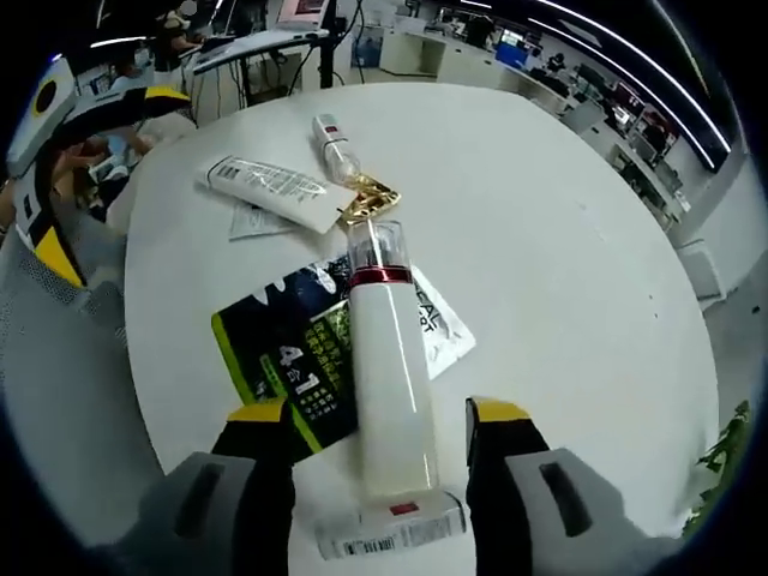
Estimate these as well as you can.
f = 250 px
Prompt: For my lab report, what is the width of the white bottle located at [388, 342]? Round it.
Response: 4 centimeters.

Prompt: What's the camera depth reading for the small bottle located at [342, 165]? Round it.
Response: 23 centimeters.

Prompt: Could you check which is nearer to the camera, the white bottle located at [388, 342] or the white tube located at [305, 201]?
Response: The white bottle.

